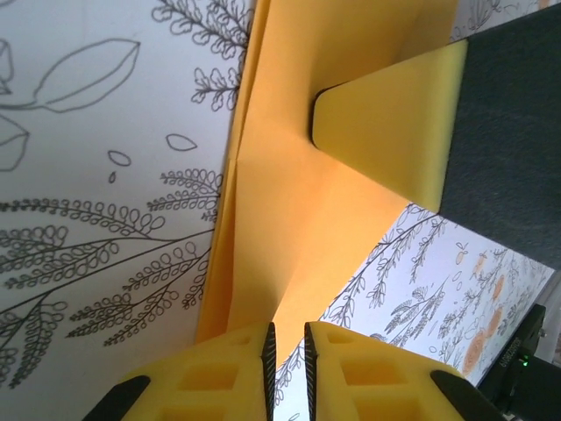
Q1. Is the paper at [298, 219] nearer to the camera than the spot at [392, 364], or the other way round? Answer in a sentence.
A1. Measured from the camera, the closer of the spot at [392, 364] and the paper at [298, 219] is the spot at [392, 364].

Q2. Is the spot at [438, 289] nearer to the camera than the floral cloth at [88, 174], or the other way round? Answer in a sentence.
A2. Measured from the camera, the closer of the floral cloth at [88, 174] and the spot at [438, 289] is the floral cloth at [88, 174].

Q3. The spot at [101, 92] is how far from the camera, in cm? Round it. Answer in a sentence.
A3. The spot at [101, 92] is at a depth of 6 cm.

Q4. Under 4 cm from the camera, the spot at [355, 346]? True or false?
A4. False

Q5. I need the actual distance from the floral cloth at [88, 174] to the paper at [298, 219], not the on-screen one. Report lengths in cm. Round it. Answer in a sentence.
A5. distance from the floral cloth at [88, 174] to the paper at [298, 219] is roughly 6 cm

